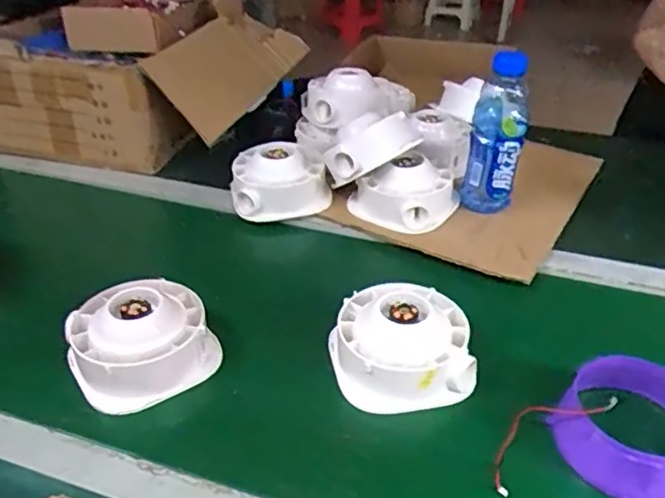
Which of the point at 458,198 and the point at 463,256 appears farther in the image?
the point at 458,198

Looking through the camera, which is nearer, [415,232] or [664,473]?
[664,473]

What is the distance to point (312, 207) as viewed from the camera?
2.774 ft

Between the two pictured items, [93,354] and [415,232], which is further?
[415,232]

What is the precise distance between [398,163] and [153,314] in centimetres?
37.2

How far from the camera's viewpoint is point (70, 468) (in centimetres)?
52.0

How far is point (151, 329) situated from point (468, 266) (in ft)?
1.19

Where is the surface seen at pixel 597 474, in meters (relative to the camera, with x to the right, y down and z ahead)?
(0.214, 0.183, 0.497)

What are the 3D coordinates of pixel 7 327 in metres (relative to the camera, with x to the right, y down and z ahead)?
(-0.399, 0.097, 0.756)

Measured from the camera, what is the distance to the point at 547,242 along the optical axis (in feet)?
2.51

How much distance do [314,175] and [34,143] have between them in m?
0.62

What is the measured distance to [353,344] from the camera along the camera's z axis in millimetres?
586

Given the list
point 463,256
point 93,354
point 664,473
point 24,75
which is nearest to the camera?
point 664,473

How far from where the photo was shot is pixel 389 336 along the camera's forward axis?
0.58 meters

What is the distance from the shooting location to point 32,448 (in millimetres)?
542

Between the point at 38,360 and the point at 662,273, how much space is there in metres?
0.78

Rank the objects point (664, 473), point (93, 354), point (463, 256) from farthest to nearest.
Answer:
point (463, 256) → point (93, 354) → point (664, 473)

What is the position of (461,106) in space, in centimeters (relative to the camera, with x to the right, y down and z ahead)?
(21.0, -23.2, 100.3)

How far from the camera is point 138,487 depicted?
49.7cm

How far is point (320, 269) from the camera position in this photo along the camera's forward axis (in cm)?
80.9

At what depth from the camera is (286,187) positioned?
0.83 meters

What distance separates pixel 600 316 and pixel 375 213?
30.1 centimetres

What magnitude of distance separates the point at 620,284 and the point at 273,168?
46.5cm
